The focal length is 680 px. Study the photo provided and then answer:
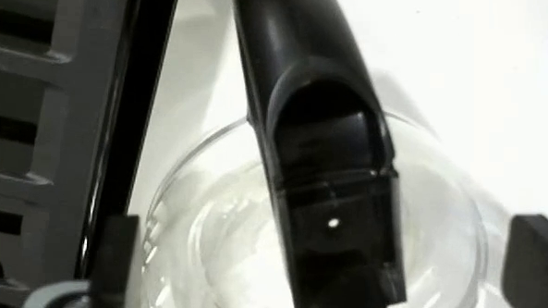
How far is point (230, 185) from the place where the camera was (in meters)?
0.303

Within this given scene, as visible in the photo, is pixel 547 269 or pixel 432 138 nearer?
pixel 547 269

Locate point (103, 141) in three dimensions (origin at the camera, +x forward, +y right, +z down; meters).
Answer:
(0.269, -0.069, -0.005)

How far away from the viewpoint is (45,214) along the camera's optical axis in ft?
0.897

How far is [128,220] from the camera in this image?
14.7 centimetres

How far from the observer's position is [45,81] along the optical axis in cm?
25.4

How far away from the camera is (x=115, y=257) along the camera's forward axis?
13.0 cm

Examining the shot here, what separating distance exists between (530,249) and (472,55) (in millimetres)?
157

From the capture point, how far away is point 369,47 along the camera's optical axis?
0.293 m

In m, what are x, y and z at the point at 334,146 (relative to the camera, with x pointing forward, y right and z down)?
(0.169, 0.014, -0.002)

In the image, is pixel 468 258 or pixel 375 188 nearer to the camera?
pixel 375 188

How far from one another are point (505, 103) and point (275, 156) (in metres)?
0.170

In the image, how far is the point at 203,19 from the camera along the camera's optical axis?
0.939 ft

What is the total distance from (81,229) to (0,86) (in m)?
0.074

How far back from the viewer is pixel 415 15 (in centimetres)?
29.0

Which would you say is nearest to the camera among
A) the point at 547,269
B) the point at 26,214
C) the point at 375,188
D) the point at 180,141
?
the point at 547,269
